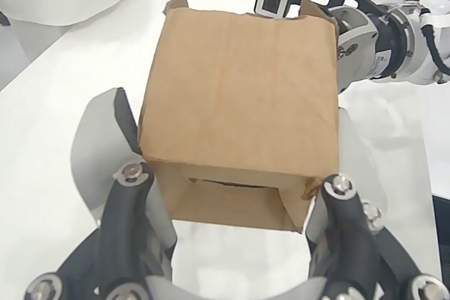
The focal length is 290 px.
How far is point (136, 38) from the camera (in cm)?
47.9
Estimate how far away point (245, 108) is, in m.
0.108
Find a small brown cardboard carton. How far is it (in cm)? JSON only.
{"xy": [238, 117], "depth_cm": 10.6}
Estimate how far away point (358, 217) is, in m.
0.082
